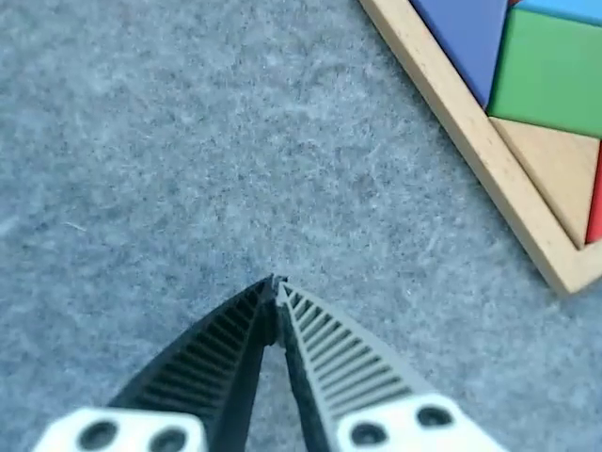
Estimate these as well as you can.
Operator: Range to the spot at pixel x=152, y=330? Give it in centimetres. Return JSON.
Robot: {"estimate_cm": 13.0}
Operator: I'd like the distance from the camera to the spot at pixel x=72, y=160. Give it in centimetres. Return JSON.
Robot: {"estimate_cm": 13.4}
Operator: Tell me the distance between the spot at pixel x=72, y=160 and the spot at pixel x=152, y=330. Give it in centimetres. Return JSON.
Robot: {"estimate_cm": 5.9}
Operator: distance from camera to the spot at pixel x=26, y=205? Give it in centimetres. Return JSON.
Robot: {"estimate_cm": 13.3}
